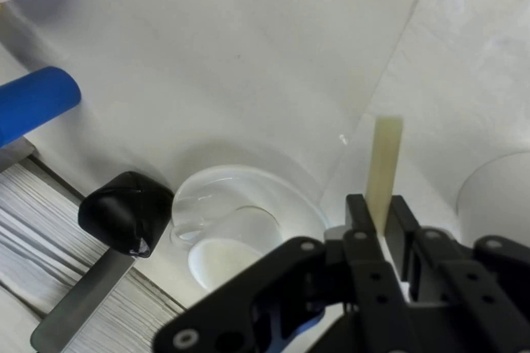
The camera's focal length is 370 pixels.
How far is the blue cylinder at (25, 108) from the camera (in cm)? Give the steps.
Real span ~ 3.0 cm
Opposite edges: (14, 80), (34, 128)
Apparent span = sqrt((34 - 14)**2 + (128 - 80)**2) = 52 px
Depth = focal length * real span / apparent span = 370 * 3.0 / 52 = 21.3 cm
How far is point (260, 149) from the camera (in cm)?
25.4
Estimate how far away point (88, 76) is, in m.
0.253
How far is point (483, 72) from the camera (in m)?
0.193
